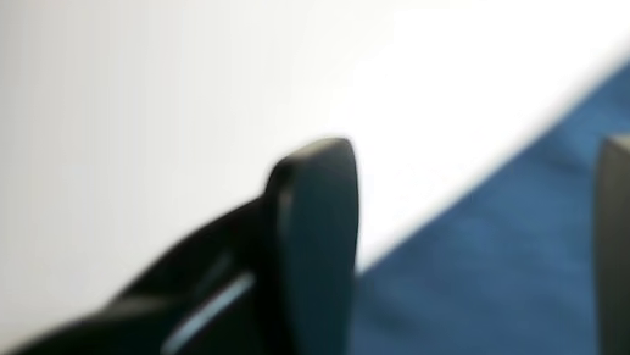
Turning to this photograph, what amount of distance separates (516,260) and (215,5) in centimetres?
14.2

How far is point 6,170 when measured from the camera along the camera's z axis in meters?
0.22

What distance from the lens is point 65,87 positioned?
0.777 ft

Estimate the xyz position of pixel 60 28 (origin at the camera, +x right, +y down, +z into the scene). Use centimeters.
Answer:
(-7.8, -4.7, 24.4)

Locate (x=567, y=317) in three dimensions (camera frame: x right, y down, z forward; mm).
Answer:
(93, 52, 232)

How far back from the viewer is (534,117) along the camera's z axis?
10.39 inches

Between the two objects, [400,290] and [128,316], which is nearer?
[128,316]

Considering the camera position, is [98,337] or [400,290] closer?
[98,337]

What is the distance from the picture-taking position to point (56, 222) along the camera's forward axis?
0.22 meters

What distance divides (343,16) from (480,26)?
5.8 centimetres

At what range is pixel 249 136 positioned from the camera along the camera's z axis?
0.790ft

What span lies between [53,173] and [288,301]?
0.514ft

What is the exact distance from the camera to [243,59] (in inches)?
9.89

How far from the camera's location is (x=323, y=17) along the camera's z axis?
0.26m

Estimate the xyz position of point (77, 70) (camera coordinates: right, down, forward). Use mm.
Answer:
(-72, -34, 239)

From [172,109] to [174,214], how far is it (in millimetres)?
36

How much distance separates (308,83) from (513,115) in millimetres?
82

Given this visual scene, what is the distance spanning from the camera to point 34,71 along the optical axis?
0.24m

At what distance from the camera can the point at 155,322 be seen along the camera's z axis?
0.08m

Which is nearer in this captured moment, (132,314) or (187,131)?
(132,314)

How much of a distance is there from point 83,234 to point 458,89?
0.462 feet
